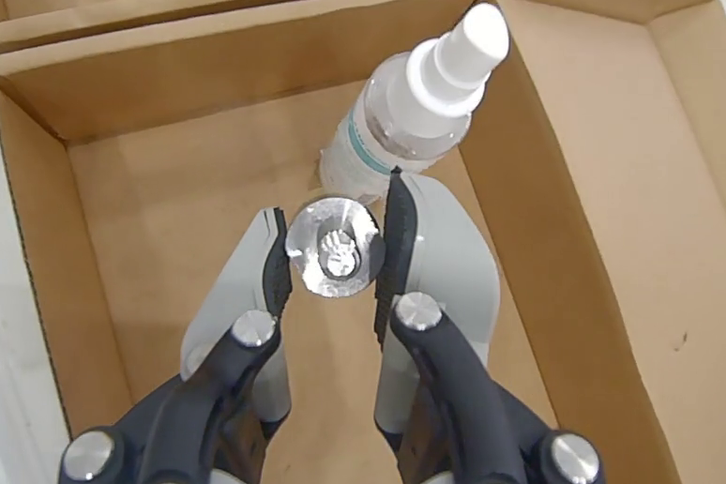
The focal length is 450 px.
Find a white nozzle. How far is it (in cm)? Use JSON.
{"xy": [463, 56], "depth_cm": 11.9}
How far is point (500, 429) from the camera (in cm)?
6.9
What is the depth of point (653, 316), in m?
0.212
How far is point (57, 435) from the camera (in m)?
0.127
